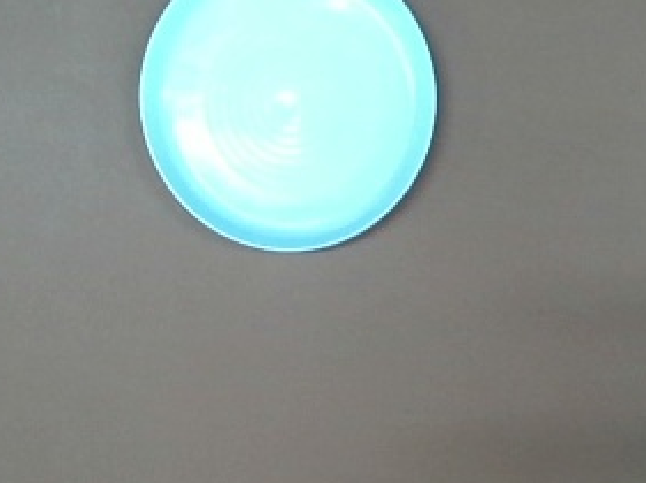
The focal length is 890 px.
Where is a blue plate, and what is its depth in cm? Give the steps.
Position in the image: (286, 77)
Edges: (141, 97), (435, 97)
Span in the image = 435 - 141 = 294 px
Physical span ≈ 18.4 cm
Distance from the camera = focal length · physical span / span in the image = 890 · 18.4 / 294 = 55.7 cm
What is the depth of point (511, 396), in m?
0.603
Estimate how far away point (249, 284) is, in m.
0.592
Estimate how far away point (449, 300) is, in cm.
59.2
